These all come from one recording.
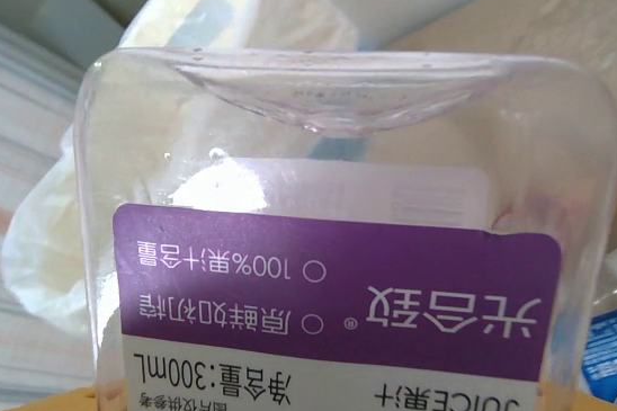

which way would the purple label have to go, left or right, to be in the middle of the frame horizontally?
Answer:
Left
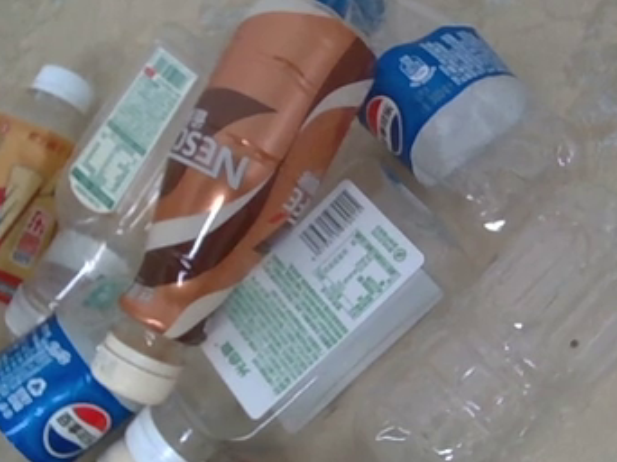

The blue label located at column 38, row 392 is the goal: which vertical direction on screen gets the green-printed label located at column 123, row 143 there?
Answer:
Down
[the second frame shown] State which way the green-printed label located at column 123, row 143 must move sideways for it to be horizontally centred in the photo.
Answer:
Right
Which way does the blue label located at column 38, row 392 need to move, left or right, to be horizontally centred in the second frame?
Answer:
Right
